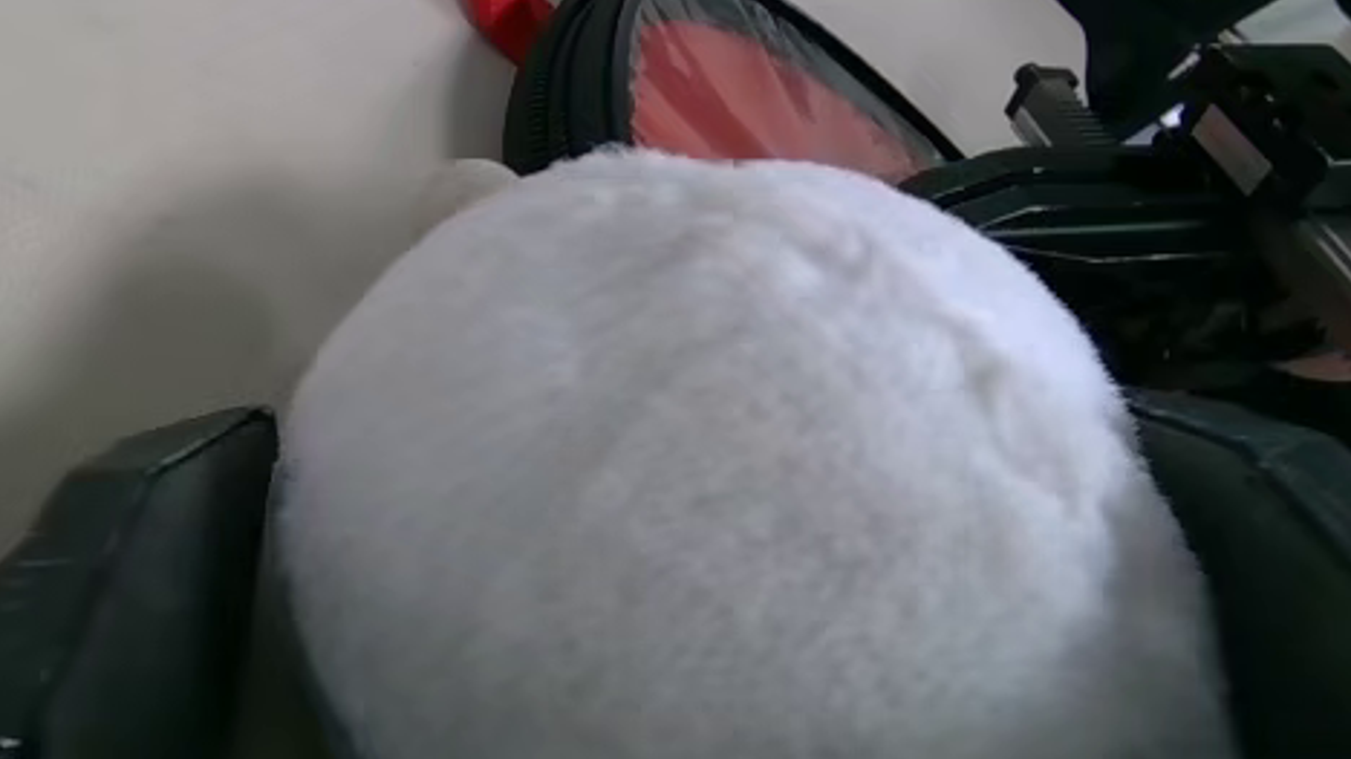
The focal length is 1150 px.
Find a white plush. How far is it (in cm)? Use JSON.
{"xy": [751, 561], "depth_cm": 7.0}
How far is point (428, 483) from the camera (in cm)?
7.9
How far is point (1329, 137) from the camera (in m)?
0.18
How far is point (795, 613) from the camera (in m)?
0.07
